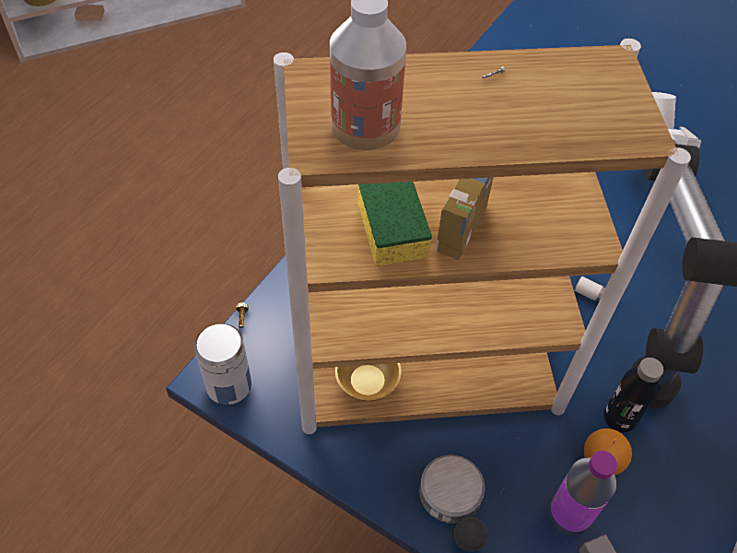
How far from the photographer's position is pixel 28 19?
8.715 feet

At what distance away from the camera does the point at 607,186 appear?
142.7 cm

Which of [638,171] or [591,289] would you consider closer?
[591,289]

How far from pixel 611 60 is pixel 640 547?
63.1cm

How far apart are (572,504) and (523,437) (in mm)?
161

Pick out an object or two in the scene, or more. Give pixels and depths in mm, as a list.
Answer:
- can [223, 363]: 1064 mm
- ball [470, 534]: 1019 mm

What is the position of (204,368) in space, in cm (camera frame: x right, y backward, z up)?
(-21.9, -107.9, -12.3)

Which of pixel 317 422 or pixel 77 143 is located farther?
pixel 77 143

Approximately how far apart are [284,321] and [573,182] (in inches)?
20.00

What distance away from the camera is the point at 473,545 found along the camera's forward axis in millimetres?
1019

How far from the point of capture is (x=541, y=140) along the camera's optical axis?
75.3 centimetres

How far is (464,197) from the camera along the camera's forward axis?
0.84 meters

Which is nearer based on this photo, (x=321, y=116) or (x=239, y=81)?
(x=321, y=116)

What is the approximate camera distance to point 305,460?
3.656 feet

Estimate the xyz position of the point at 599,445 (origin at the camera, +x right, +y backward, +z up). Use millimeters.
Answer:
(310, -1081, -227)

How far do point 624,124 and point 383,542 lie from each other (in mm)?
1191

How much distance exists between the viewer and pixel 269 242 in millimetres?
2161

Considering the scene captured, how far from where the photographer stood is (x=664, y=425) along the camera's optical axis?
1.16 m
